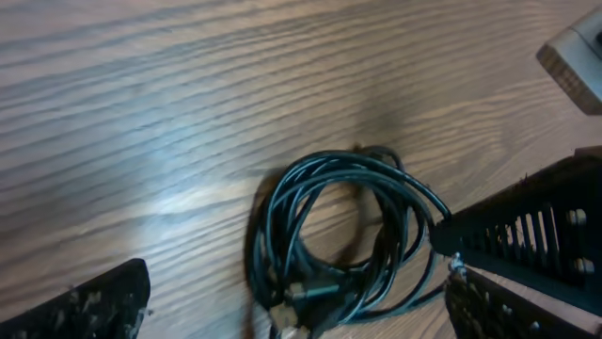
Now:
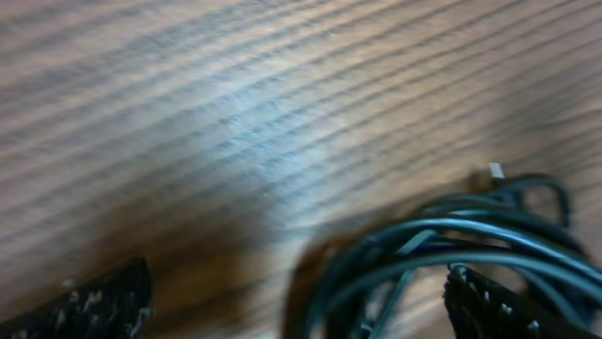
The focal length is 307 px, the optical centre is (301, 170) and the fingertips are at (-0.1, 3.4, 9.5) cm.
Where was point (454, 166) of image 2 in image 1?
[347, 143]
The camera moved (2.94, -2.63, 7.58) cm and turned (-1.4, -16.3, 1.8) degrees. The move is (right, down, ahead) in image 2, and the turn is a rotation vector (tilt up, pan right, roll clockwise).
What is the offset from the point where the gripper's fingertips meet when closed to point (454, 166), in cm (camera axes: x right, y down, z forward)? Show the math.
Match in image 1: (347, 143)
Lens distortion: small
With the camera's turn undone = (347, 143) rotated by (1.4, 16.3, -1.8) degrees = (442, 130)
Parallax in y = 130 − 166 = -36 px
Pixels from centre = 130 − 170 = -40 px
Depth = (focal length × move down − pixels from centre × move ahead) / parallax = (307 × (-2.63) − (-40) × 7.58) / (-36) = (-807.41 − (-303.2)) / (-36) = -504.21 / (-36) = 14.0 cm
Right of the camera = (x − centre x) × depth / focal length = (454 − 301) × 14.0 / 307 = 7.0 cm
Down from the camera = (y − centre y) × depth / focal length = (166 − 170) × 14.0 / 307 = -0.2 cm
Offset = (right, down, depth) − fingertips = (7.0, -0.2, 14.0) − (-0.1, 3.4, 9.5) = (7.1, -3.6, 4.5) cm
Would the fingertips close on that exact spot? no
